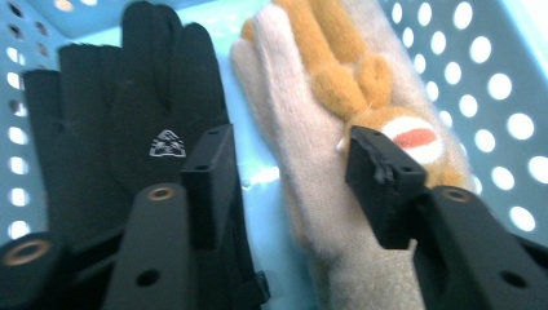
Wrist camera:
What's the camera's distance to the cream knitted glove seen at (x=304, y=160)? about 11.9 cm
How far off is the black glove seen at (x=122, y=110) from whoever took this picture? about 12.7 cm
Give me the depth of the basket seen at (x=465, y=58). about 10.8 cm
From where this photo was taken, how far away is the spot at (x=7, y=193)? about 11.9 cm
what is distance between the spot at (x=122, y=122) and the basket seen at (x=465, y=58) about 14.5 cm
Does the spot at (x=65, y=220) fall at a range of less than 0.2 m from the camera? yes
